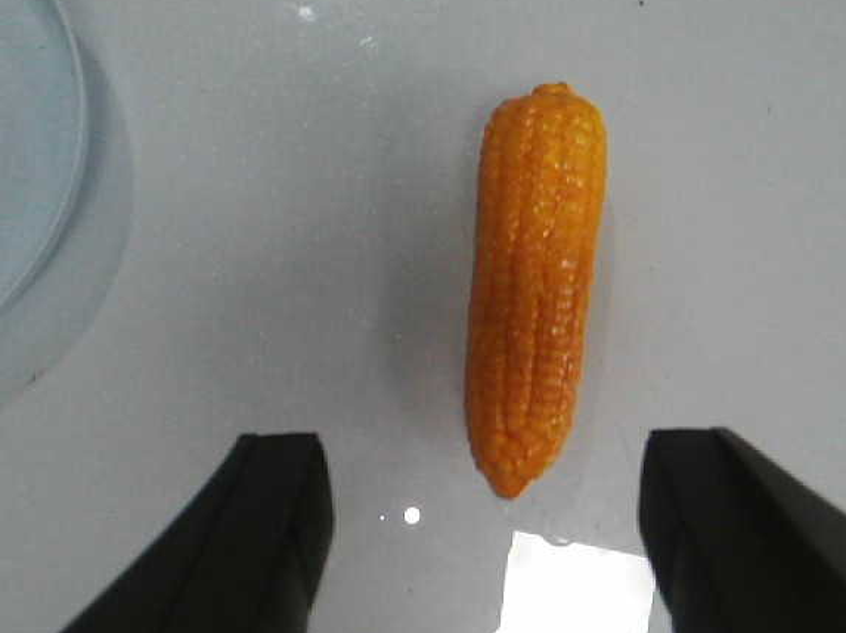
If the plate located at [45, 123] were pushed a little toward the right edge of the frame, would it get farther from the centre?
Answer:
no
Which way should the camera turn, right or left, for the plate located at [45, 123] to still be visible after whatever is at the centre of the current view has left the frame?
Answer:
left
